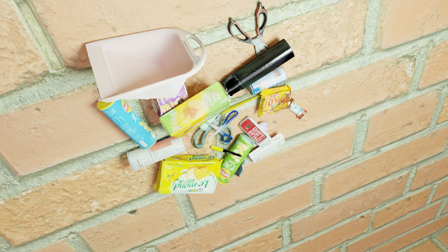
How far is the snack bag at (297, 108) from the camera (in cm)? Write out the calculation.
Edge pixels: (288, 102), (303, 115)
True size across the view ≈ 7.9 cm
Size in the image = √((303 - 288)² + (115 - 102)²) = 20 px
Focal length ≈ 320 px
Distance from the camera = focal length · true size / size in the image = 320 · 7.9 / 20 = 126.4 cm
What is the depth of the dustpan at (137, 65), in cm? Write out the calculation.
Edge pixels: (93, 75), (205, 55)
True size across the view ≈ 29.2 cm
Size in the image = √((205 - 93)² + (75 - 55)²) = 114 px
Distance from the camera = focal length · true size / size in the image = 320 · 29.2 / 114 = 82.0 cm
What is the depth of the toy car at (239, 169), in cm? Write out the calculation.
Edge pixels: (244, 160), (234, 174)
True size across the view ≈ 7.3 cm
Size in the image = √((244 - 234)² + (174 - 160)²) = 17 px
Distance from the camera = focal length · true size / size in the image = 320 · 7.3 / 17 = 137.4 cm
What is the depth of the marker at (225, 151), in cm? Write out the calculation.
Edge pixels: (210, 146), (241, 156)
True size across the view ≈ 12.5 cm
Size in the image = √((241 - 210)² + (156 - 146)²) = 33 px
Distance from the camera = focal length · true size / size in the image = 320 · 12.5 / 33 = 121.2 cm
